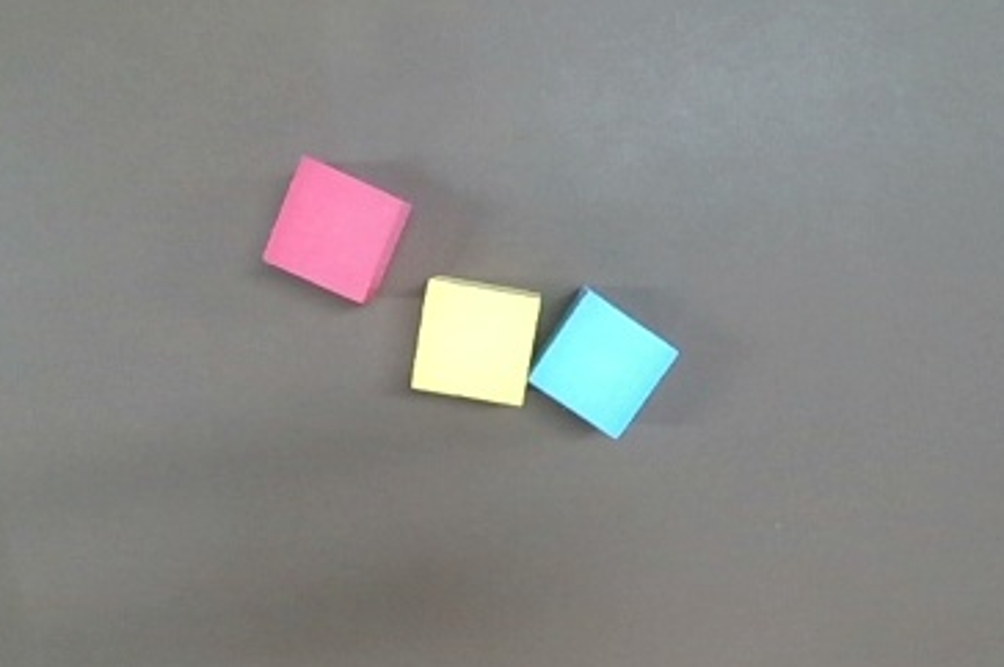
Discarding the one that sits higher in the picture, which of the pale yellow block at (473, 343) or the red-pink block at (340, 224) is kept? The pale yellow block.
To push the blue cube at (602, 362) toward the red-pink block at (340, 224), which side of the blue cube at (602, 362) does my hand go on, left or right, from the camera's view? Right.
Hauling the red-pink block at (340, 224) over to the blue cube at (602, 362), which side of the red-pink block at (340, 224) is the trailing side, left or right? Left.
